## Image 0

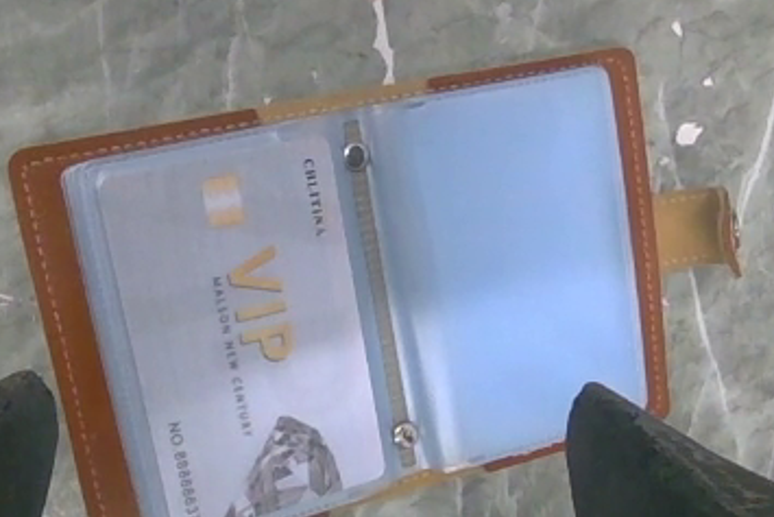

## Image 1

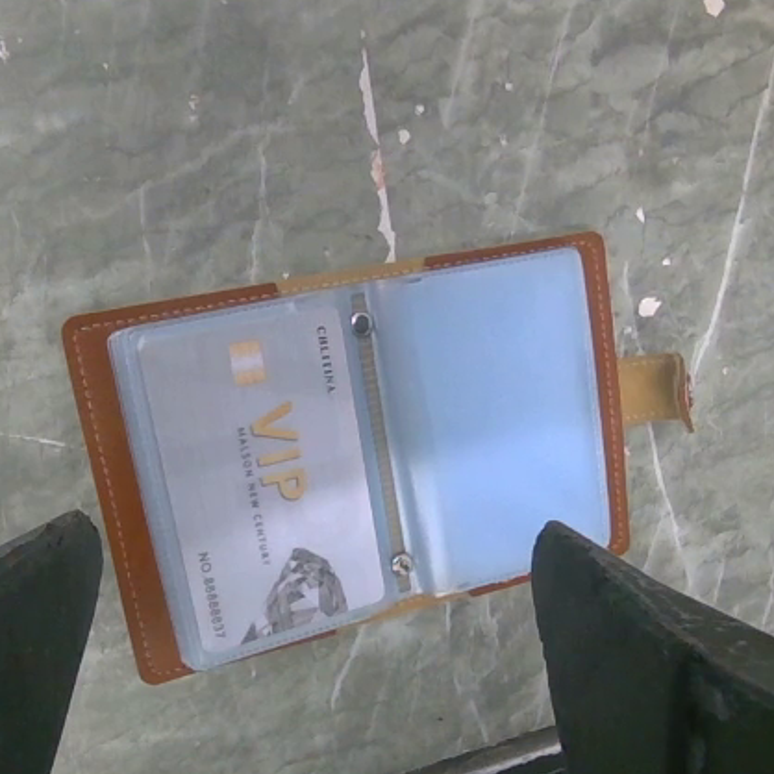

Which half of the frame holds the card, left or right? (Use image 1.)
left

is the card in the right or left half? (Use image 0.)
left

